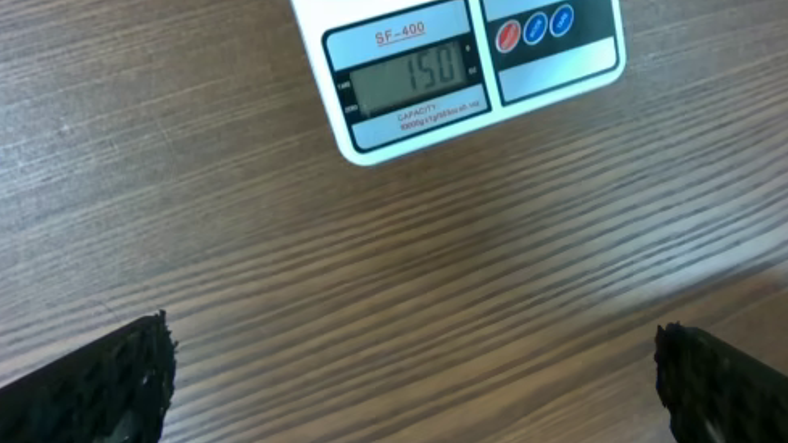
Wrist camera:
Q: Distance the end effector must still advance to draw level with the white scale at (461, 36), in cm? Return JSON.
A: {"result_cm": 16.7}
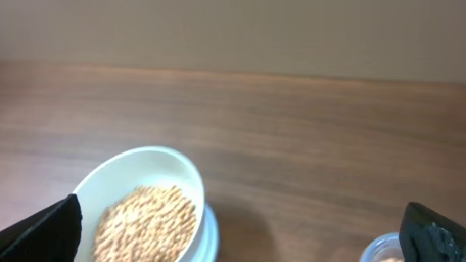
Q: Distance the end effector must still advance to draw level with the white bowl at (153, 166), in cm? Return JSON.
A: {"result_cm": 27.8}
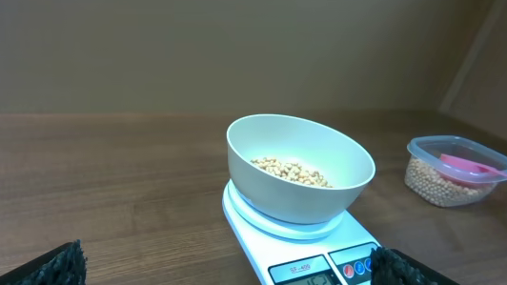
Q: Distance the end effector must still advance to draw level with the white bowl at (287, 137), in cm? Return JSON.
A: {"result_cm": 32.0}
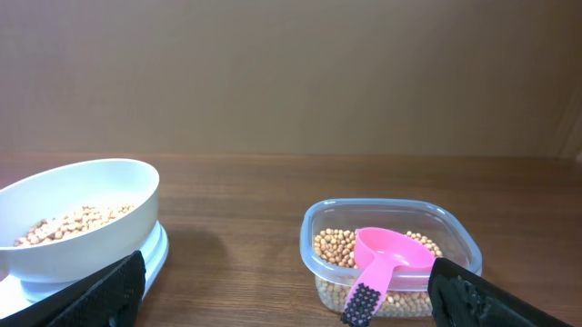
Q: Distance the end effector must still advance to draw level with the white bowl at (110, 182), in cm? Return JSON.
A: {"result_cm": 26.2}
